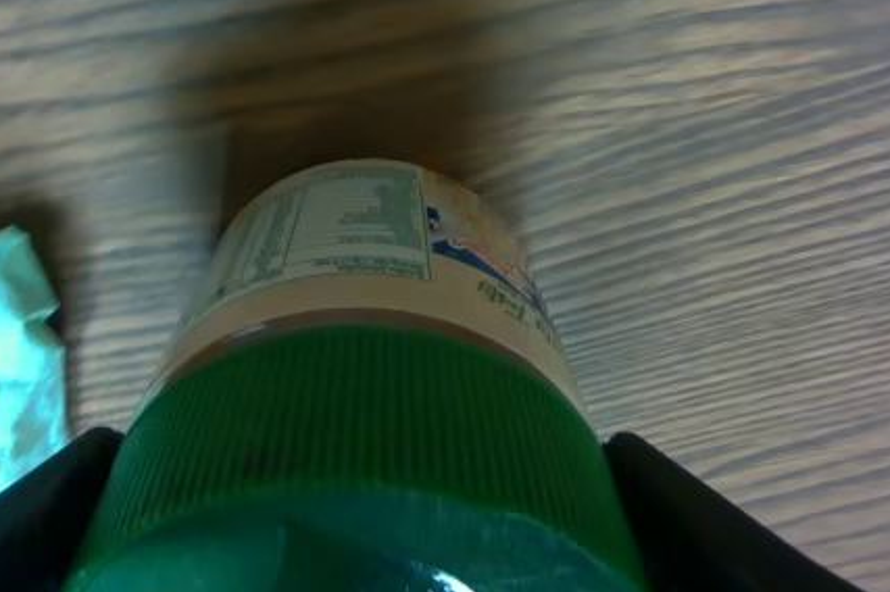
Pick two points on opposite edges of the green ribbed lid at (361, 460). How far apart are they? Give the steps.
Actual span ≈ 5.5 cm
Endpoints: (117, 460), (603, 460)
Span in pixels = 603 − 117 = 486 px
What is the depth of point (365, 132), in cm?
13.3
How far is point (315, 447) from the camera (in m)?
0.065
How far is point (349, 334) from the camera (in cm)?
7.8
